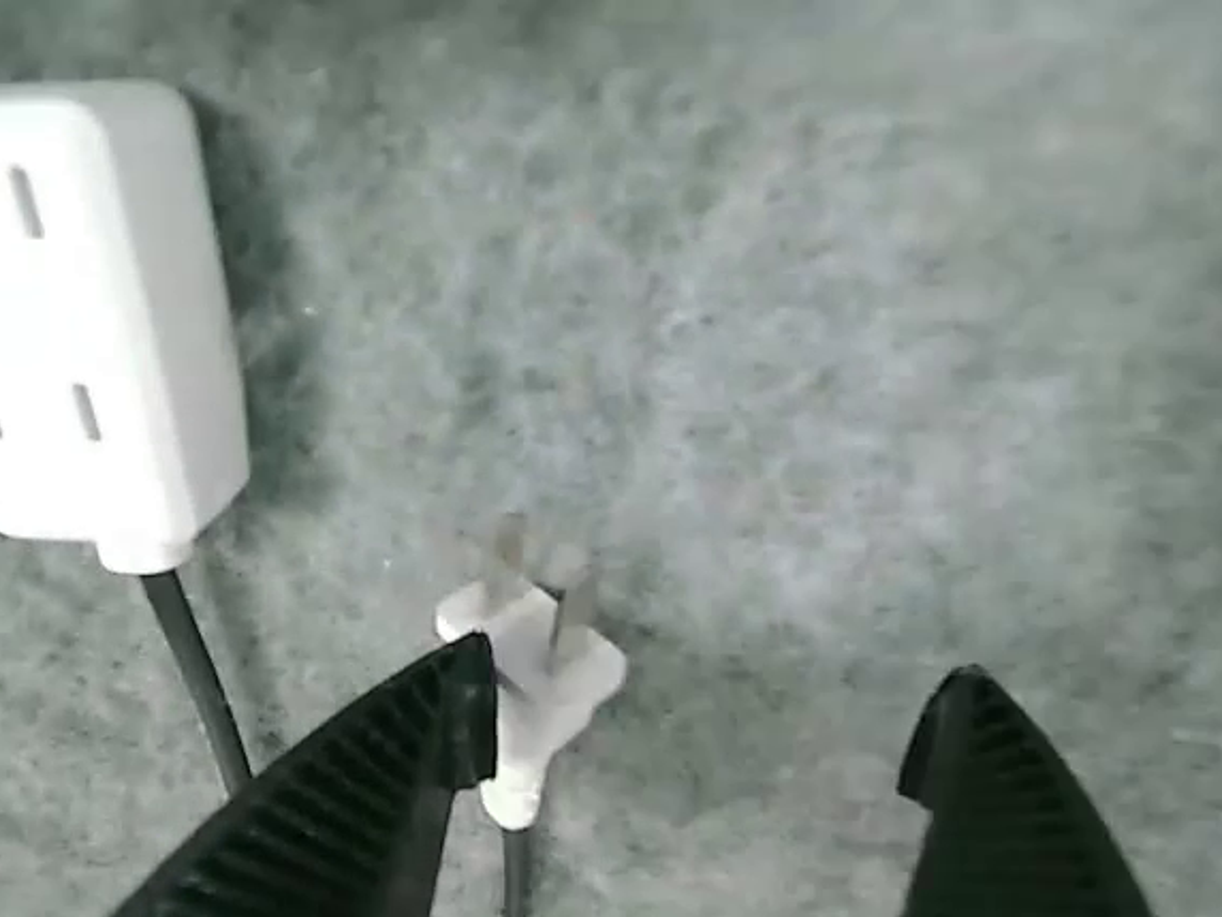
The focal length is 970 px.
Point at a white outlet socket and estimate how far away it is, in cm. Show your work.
Pixel: (56, 313)
Edges: (14, 85), (103, 560)
Size in pixels = √((103 - 14)² + (560 - 85)²) = 483 px
True size ≈ 5.6 cm
Distance = focal length × true size / size in pixels = 970 × 5.6 / 483 = 11.2 cm
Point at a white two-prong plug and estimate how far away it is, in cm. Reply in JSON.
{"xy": [528, 642], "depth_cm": 13.9}
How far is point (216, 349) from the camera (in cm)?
12.2
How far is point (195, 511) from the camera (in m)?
0.121
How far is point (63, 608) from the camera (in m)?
0.152
